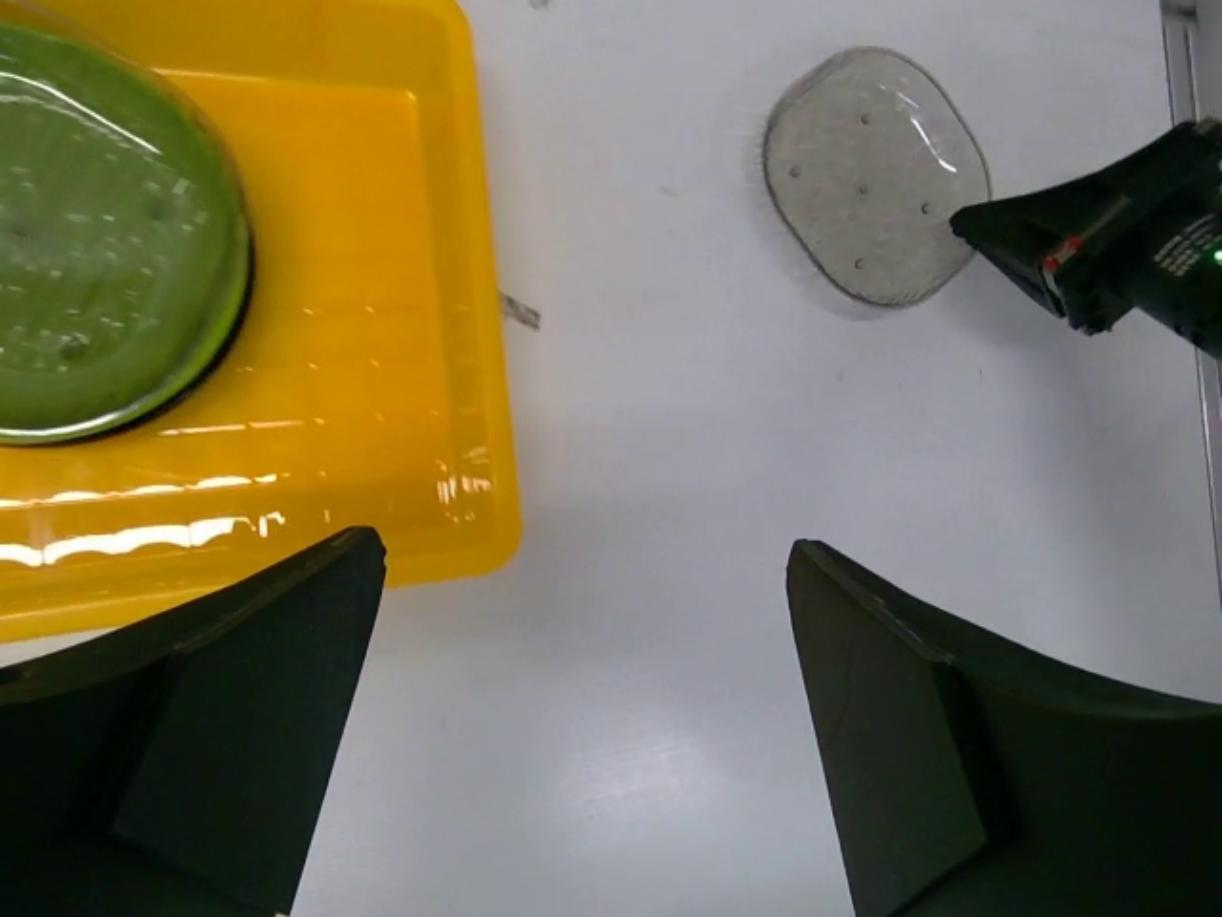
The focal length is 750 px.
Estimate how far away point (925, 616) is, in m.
0.099
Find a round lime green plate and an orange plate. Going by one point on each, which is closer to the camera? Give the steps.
Round lime green plate: at (125, 234), depth ≈ 27.9 cm
Orange plate: at (354, 409), depth ≈ 34.8 cm
Depths: 27.9 < 34.8
Closer to the camera: round lime green plate
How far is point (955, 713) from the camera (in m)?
0.076
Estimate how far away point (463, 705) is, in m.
0.363
